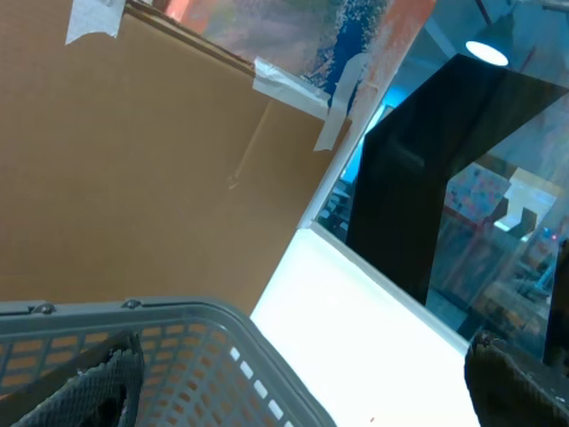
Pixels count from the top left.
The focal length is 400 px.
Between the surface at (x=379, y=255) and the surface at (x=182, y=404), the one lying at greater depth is the surface at (x=379, y=255).
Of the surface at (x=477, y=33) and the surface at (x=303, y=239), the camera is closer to the surface at (x=477, y=33).
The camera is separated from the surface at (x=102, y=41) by 45.0cm.
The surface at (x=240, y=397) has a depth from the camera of 54.8cm.
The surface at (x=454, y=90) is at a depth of 71.7cm.
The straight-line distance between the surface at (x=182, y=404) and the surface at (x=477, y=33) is 81.2cm.
